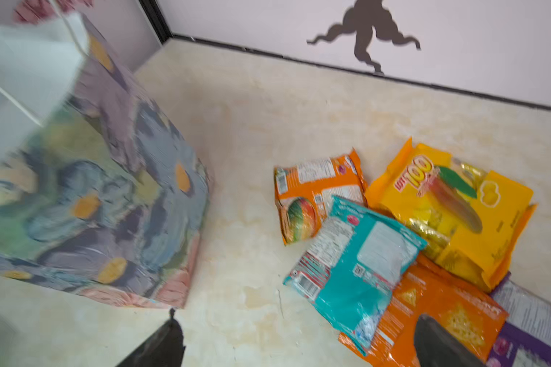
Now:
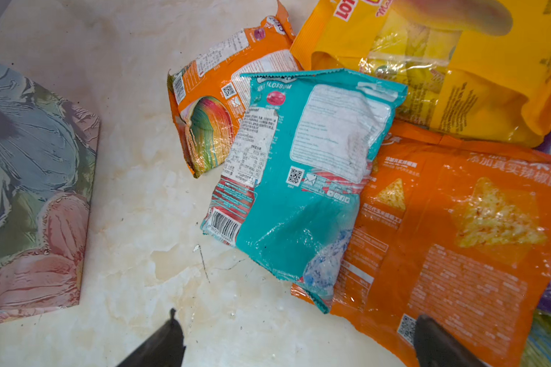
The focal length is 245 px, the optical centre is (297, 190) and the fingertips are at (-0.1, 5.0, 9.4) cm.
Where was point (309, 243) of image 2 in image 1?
[360, 312]
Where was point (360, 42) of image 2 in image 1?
[406, 208]
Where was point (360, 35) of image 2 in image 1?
[407, 204]
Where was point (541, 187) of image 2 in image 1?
[485, 316]
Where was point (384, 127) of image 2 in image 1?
[412, 258]
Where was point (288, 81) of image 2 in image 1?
[361, 212]
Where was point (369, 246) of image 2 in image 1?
[392, 323]
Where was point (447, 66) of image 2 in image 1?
[448, 240]
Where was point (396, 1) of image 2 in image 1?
[428, 192]
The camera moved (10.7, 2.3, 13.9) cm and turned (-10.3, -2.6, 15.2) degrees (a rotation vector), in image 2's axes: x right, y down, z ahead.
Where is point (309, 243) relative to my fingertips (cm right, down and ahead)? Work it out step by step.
Match in image 1: (360, 312)
Lens distortion: small
With the camera's turn undone = (360, 312) rotated by (10.3, 2.6, -15.2) degrees = (390, 242)
Parallax in x = 390 − 309 = 81 px
Pixels from centre = 390 − 297 = 93 px
Depth = (focal length × move right − pixels from centre × move ahead) ÷ parallax = (245 × 10.7 − 93 × 13.9) ÷ 81 = (2621.5 − 1292.7) ÷ 81 = 1328.8 ÷ 81 = 16.4 cm
Right of the camera ≈ 0.8 cm
Down from the camera ≈ 3.3 cm
Offset = (right, down, depth) − fingertips = (0.8, 3.3, 16.4) − (-0.1, 5.0, 9.4) = (0.9, -1.7, 7.0) cm
Between the fingers? no
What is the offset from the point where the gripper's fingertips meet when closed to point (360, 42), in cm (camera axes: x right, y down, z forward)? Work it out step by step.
Match in image 1: (406, 208)
Lens distortion: small, but non-square pixels can throw off triangulation
Estimated depth ≈ 17.2 cm
Right of the camera ≈ 4.5 cm
Down from the camera ≈ -9.7 cm
Offset = (right, down, depth) − fingertips = (4.5, -9.7, 17.2) − (-0.1, 5.0, 9.4) = (4.6, -14.7, 7.8) cm
Between the fingers? no
